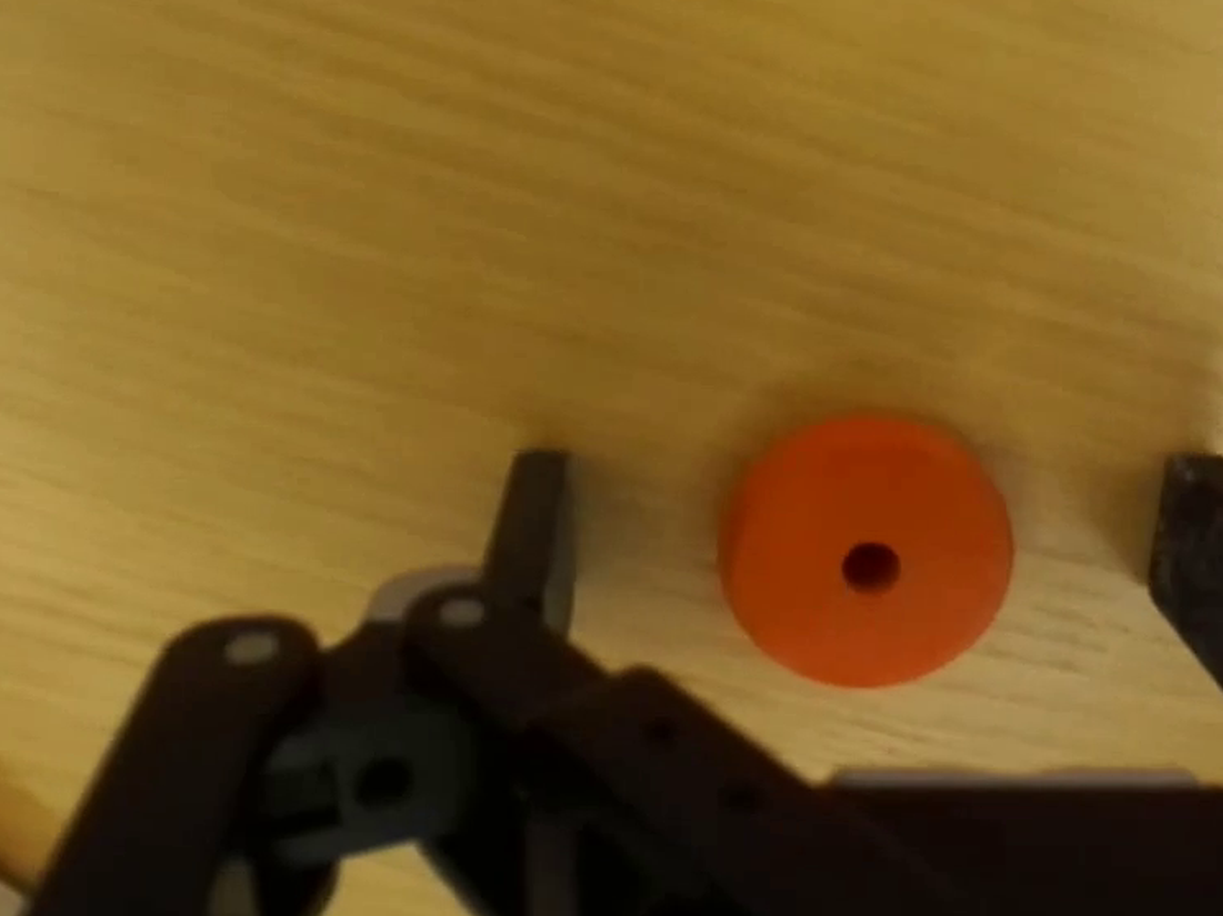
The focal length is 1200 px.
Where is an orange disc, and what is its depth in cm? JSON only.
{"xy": [869, 519], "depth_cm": 15.2}
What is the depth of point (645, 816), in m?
0.083
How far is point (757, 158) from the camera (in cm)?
14.7
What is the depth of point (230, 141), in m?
0.146
